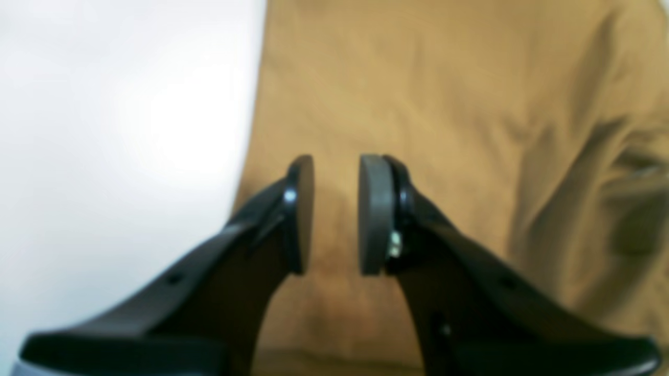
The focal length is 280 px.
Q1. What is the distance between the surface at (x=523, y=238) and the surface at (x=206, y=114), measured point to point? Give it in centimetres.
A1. 22.1

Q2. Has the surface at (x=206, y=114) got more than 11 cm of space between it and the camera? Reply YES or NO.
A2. YES

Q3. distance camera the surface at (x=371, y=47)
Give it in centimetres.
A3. 17.7

